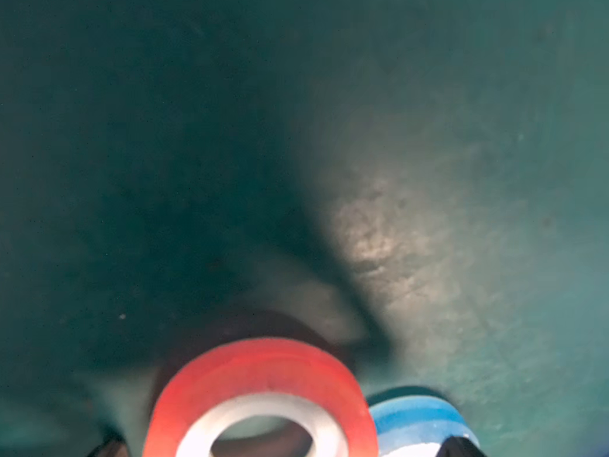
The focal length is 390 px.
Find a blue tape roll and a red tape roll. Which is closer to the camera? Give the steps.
Blue tape roll: at (417, 420), depth ≈ 10.9 cm
Red tape roll: at (257, 376), depth ≈ 8.5 cm
Comparison: 8.5 < 10.9
Closer: red tape roll
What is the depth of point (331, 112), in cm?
7.0
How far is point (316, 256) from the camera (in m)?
0.082
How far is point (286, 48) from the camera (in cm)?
6.3
